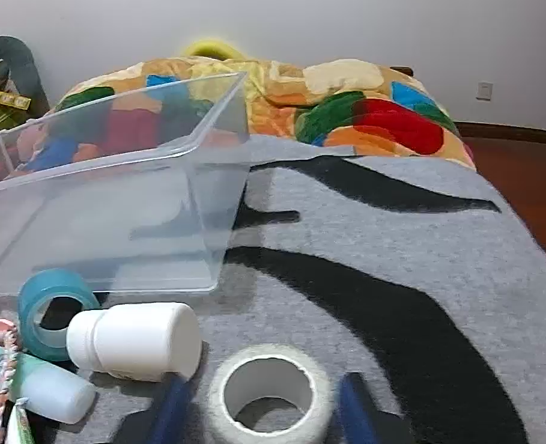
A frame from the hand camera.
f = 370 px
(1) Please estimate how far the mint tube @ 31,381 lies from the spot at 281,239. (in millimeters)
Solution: 140 mm
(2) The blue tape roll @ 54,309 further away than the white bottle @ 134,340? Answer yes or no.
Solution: Yes
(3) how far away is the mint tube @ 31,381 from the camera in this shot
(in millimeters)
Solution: 114 mm
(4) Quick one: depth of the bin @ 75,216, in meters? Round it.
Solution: 0.15 m
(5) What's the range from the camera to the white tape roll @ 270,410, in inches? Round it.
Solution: 5 in
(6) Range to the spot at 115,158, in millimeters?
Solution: 133 mm
